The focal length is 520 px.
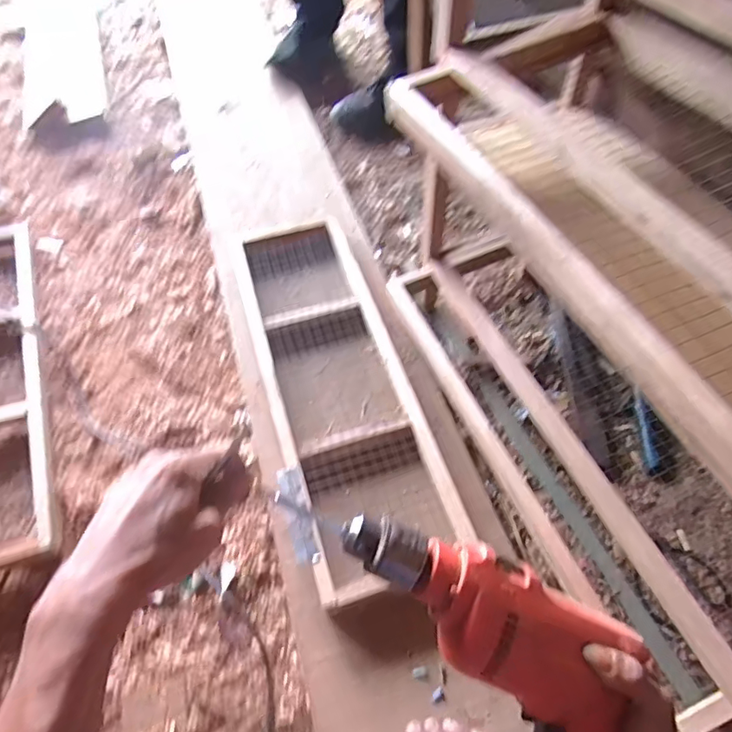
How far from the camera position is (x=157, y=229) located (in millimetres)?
1034

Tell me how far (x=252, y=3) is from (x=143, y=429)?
1502mm

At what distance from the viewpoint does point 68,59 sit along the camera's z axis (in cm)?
145.4

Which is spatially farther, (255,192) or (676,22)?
(255,192)

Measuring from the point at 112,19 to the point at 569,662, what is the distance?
1946mm

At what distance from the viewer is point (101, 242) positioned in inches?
40.17

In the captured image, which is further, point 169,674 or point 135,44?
point 135,44

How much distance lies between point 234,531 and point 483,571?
0.429 m

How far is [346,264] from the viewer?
88.1cm

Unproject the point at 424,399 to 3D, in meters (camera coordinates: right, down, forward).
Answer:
(0.087, 0.050, 0.779)

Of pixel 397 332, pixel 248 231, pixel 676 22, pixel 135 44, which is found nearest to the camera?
pixel 676 22

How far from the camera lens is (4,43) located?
1528 mm

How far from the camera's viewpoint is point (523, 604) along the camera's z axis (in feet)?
1.180

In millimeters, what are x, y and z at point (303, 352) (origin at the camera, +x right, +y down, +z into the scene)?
(-97, -21, 802)

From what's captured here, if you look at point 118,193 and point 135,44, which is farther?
point 135,44

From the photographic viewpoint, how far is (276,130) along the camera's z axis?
1170 mm

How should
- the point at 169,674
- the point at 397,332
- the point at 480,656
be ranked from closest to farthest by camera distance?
the point at 480,656, the point at 169,674, the point at 397,332

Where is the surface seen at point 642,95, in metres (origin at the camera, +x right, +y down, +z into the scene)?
(0.321, -0.314, 0.608)

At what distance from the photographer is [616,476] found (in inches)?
29.09

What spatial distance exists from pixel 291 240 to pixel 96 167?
58.3cm

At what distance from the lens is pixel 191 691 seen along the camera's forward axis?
1.960ft

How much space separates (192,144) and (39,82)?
1.968ft

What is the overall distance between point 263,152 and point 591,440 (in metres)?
0.861
